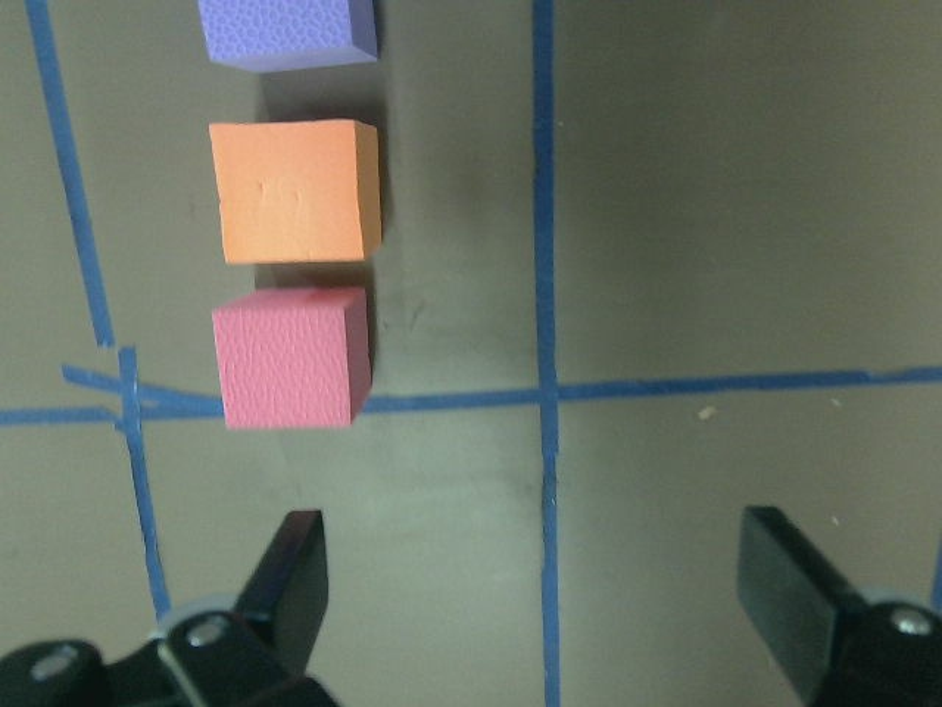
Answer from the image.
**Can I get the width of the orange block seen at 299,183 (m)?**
0.071

